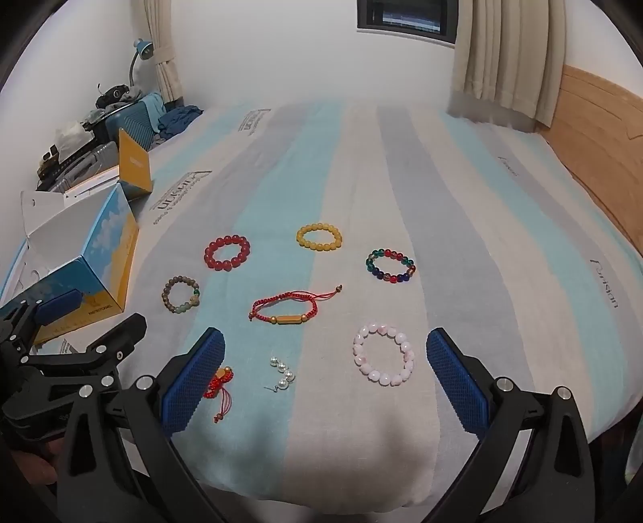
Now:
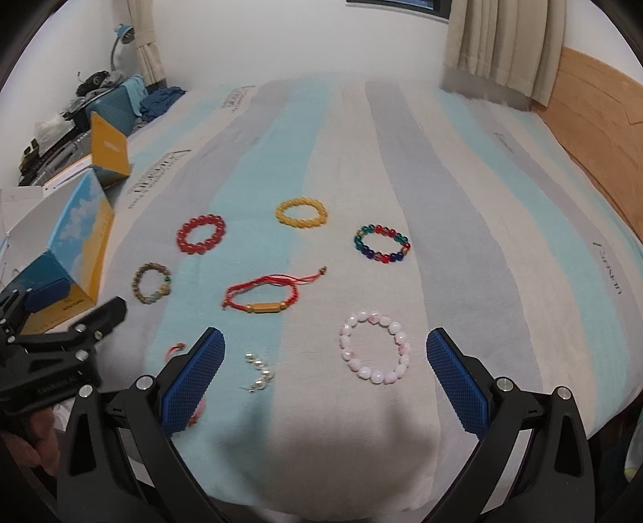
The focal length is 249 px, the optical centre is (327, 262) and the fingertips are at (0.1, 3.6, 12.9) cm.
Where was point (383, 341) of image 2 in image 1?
[390, 349]
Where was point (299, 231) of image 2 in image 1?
[317, 254]
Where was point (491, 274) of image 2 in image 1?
[488, 291]
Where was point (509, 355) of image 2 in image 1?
[502, 362]
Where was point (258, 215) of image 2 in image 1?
[280, 238]
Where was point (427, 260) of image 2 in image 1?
[430, 279]
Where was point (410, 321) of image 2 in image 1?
[414, 332]
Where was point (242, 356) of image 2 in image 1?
[268, 360]
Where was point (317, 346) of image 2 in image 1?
[333, 353]
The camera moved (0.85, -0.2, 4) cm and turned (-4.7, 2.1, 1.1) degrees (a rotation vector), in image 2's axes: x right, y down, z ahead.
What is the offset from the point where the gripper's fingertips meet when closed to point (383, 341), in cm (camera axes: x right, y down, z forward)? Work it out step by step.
Match in image 1: (390, 349)
Lens distortion: too large to triangulate
Estimated depth ≈ 22.6 cm
Right of the camera ≈ 5.3 cm
Down from the camera ≈ 7.5 cm
From the fingertips = (right, down, depth) − fingertips = (5.3, 7.5, 22.6) − (0.1, 3.6, 12.9) = (5.2, 3.9, 9.7) cm
Would closing now pinch that exact spot? no
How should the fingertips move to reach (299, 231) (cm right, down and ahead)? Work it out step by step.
Match in image 1: (317, 254)
Lens distortion: small
Without the rotation = (317, 254) rotated by (4.7, -2.1, -1.1) degrees = (307, 234)
Shift in x = 307 − 299 = 8 px, too small to triangulate
Estimated depth ≈ 31.6 cm
Right of the camera ≈ -3.7 cm
Down from the camera ≈ -3.9 cm
From the fingertips = (right, down, depth) − fingertips = (-3.7, -3.9, 31.6) − (0.1, 3.6, 12.9) = (-3.8, -7.5, 18.7) cm
Would closing now pinch that exact spot? no
